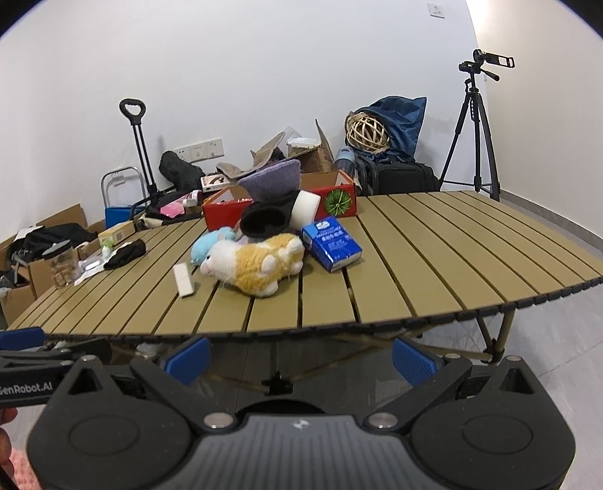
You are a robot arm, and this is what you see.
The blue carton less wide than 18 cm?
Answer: yes
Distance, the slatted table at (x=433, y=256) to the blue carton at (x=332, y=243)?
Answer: The actual distance between the slatted table and the blue carton is close to 15.2 cm.
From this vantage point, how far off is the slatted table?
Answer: Seen from the camera, the slatted table lies at a depth of 37.6 cm.
